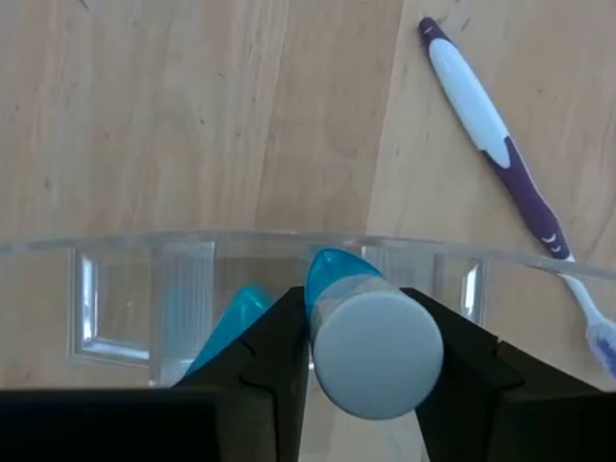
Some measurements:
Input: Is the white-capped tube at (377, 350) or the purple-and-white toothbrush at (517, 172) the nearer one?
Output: The white-capped tube.
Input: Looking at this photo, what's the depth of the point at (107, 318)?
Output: 6.7 in.
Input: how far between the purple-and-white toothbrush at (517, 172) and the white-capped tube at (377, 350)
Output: 5.6 in.
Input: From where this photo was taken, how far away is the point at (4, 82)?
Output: 6.3 in.
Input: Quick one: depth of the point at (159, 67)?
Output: 6.5 in.
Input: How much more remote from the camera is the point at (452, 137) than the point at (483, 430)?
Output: 4.6 in.
